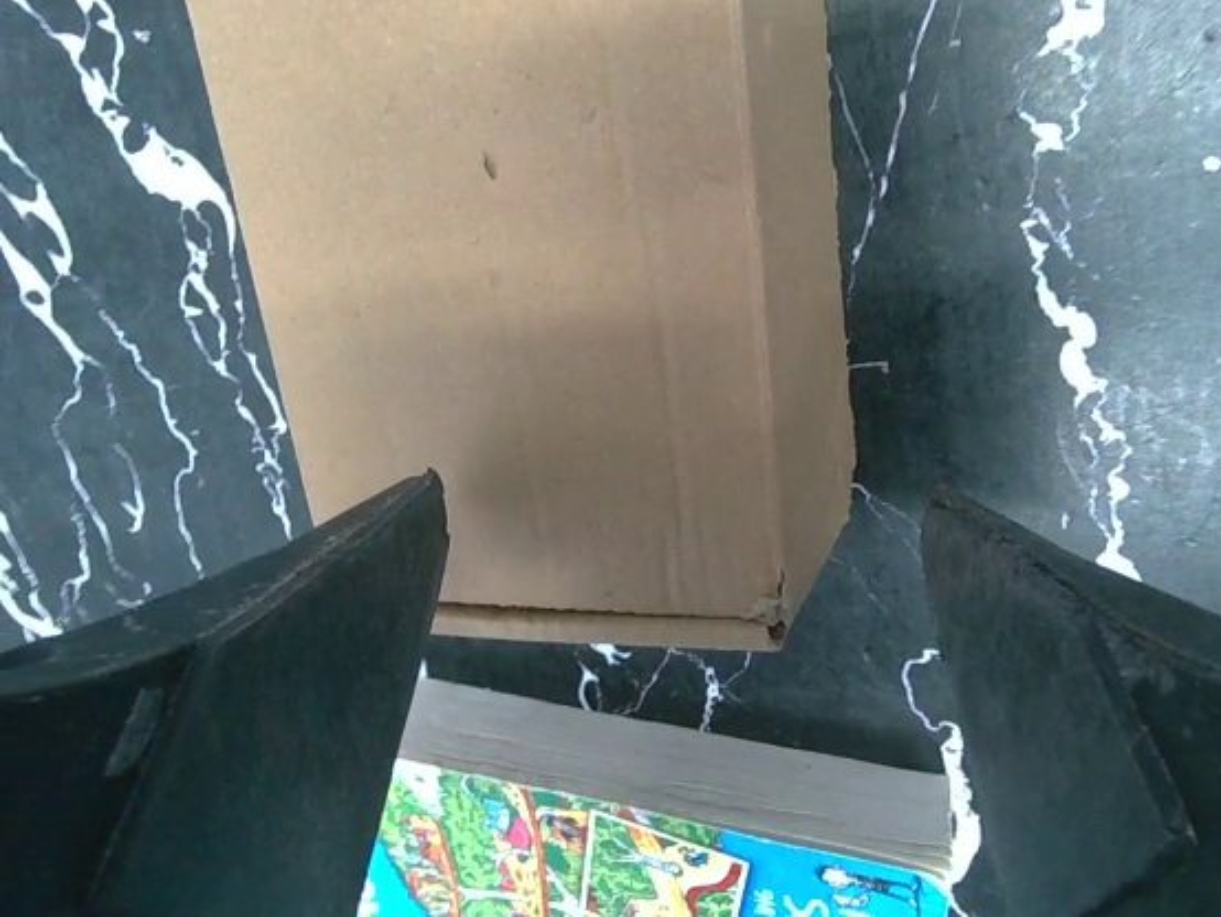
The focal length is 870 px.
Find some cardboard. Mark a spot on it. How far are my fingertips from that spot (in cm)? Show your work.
Where the fingertips would meet: pixel (678, 504), depth ≈ 14.9 cm
Cardboard: pixel (521, 89), depth ≈ 12.9 cm
Forward = object depth - fingertip depth = 12.9 - 14.9 = -2.0 cm
Right of the fingertips ≈ -2.3 cm
Down from the fingertips ≈ -6.4 cm
Total distance = sqrt(forward^2 + right^2 + down^2) = sqrt((-2.0)^2 + (-2.3)^2 + (-6.4)^2) = 7.1 cm
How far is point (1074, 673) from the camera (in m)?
0.089
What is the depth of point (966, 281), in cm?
17.0
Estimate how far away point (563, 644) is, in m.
0.226
